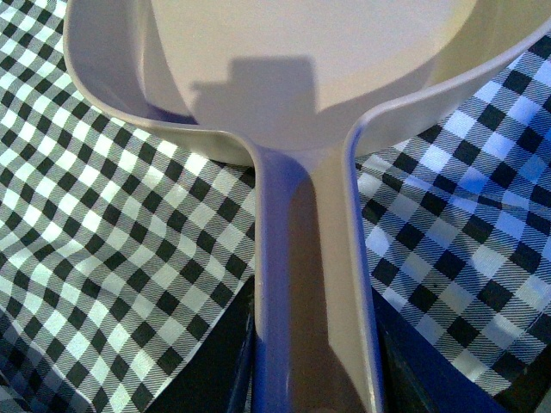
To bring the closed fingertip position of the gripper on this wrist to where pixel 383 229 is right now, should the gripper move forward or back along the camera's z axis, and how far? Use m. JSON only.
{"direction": "forward", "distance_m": 0.057}

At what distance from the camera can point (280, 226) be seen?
0.338 feet

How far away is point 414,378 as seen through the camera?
0.220 feet

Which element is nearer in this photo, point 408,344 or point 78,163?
point 408,344

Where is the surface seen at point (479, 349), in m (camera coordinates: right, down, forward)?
(0.085, 0.057, 0.140)

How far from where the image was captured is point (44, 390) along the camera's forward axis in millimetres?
186

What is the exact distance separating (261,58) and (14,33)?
20.1cm

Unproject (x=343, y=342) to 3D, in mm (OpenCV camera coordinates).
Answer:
(17, 33, 85)

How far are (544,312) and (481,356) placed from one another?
0.097 ft

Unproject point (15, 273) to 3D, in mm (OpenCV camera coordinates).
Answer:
(-151, 36, 199)

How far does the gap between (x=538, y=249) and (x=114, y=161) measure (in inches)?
8.60

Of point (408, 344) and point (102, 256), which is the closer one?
point (408, 344)

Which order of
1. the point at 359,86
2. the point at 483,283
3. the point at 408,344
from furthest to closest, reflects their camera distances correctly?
the point at 359,86 → the point at 483,283 → the point at 408,344

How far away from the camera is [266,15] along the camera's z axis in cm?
19.5

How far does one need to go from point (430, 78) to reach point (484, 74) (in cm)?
7.4

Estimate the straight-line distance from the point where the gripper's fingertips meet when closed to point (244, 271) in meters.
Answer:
0.07

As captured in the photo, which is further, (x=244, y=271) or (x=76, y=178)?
(x=76, y=178)

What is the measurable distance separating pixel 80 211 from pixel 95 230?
0.055 ft

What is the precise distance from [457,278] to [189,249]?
0.420ft

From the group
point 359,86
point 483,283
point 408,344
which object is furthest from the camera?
point 359,86

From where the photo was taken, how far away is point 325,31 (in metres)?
0.19

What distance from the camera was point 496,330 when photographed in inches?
5.47

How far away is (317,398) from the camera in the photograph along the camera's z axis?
8.6 centimetres

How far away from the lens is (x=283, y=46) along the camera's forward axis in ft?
0.62

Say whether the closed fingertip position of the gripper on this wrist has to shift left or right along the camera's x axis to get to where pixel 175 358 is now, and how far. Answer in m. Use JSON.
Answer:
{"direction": "left", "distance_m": 0.058}

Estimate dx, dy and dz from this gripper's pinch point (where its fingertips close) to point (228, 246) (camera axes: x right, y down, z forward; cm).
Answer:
(-3.2, -0.3, 7.3)

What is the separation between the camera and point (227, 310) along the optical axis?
0.269 feet
